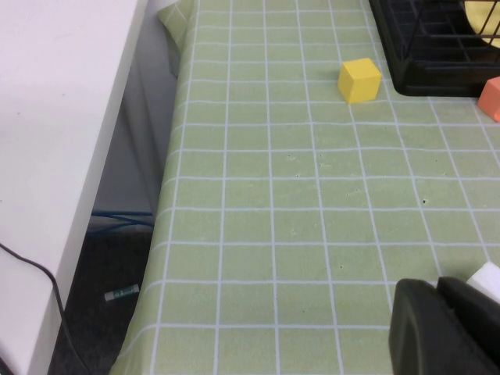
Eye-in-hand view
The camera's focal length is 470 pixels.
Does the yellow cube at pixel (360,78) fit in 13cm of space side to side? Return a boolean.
true

